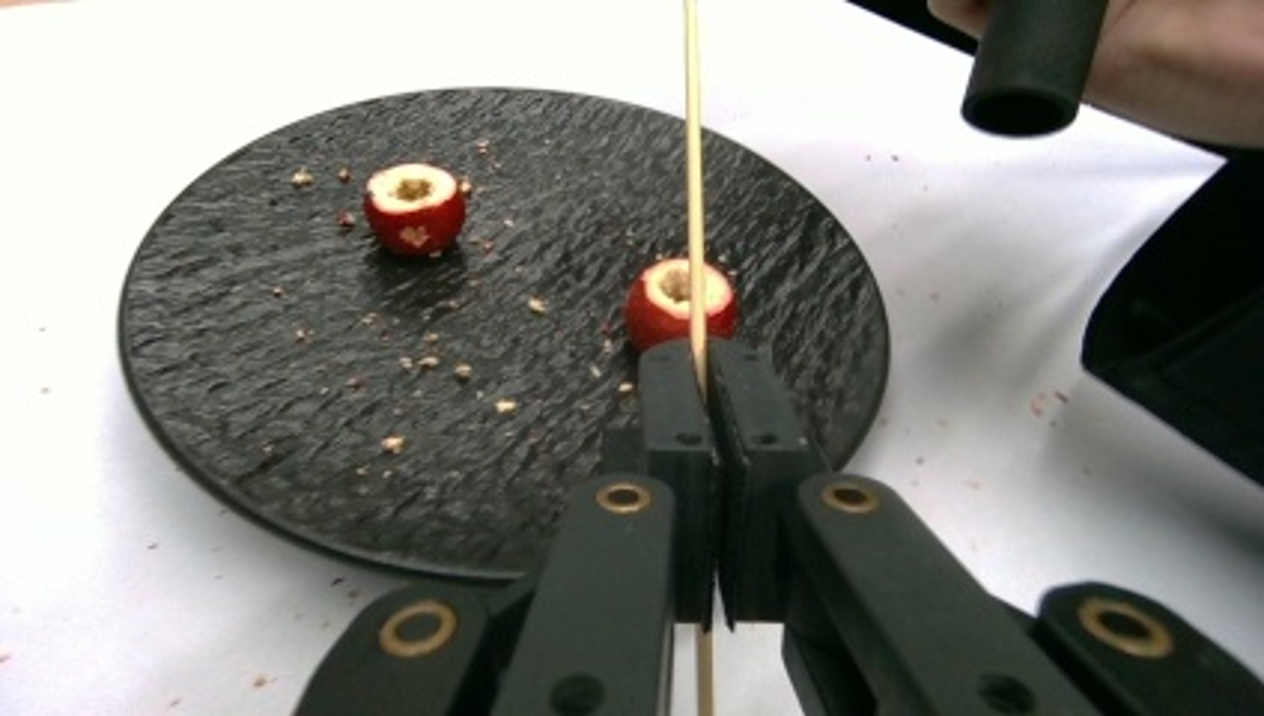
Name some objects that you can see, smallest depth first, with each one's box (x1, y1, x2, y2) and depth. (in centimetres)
- black slate plate: [119, 90, 888, 579], 15.5 cm
- red hollowed radish: [623, 260, 739, 352], 17.1 cm
- red hollowed radish: [364, 164, 465, 257], 18.8 cm

